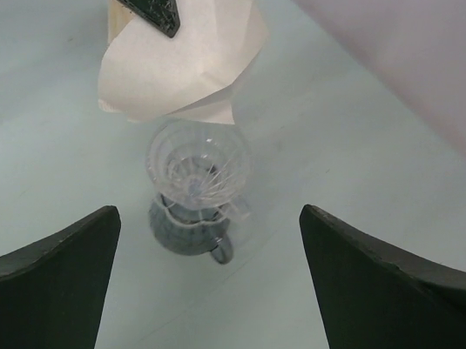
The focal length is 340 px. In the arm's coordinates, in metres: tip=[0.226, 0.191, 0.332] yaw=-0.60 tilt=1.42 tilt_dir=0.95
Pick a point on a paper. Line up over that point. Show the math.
Paper: pixel (187, 76)
Going straight down, the gripper lands at: (179, 316)
Error right in the picture ~ -0.011 m (measured parallel to the ground, though from here the point appears right of the landing spot)
Error up in the picture ~ 0.124 m
Picture right, in the arm's axes = (cos(yaw), sin(yaw)) = (cos(-0.60), sin(-0.60)) = (0.825, -0.565)
Picture up, in the arm's axes = (-sin(yaw), cos(yaw)) = (0.565, 0.825)
Move = error right * picture right + error up * picture up = -0.011 * (0.825, -0.565) + 0.124 * (0.565, 0.825) = (0.061, 0.109) m
Goal = tip + move = (0.226, 0.191) + (0.061, 0.109) = (0.287, 0.300) m
Distance to move = sqrt(0.061**2 + 0.109**2) = 0.125 m
Lined up already (within 0.02 m)? 0.125 >= 0.02, so no
